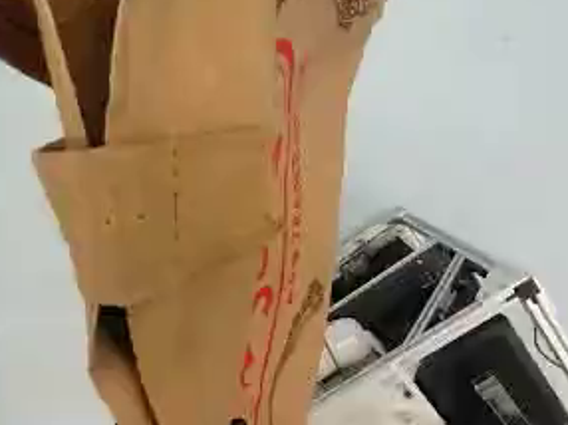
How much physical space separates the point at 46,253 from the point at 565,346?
103.4cm

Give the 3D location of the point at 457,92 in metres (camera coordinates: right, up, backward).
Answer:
(0.340, 0.230, -1.144)

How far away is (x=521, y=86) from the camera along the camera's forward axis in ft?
3.794

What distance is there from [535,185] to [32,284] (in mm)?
1185

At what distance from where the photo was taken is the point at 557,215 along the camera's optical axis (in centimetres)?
121.5

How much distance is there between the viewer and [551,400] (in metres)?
0.704

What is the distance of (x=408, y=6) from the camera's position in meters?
1.103

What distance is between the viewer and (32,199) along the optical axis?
1.073 metres

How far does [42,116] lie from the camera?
3.431 ft

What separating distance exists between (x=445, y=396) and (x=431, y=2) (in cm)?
77.2

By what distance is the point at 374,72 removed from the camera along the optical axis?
111.8cm

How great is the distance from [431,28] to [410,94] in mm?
120

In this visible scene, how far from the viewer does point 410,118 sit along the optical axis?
1.143 metres

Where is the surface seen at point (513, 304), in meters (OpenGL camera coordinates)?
(0.278, -0.119, -0.646)

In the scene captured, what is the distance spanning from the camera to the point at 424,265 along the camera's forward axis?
86.4 centimetres

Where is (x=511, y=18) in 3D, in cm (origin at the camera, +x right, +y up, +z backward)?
(42.2, 35.6, -112.9)
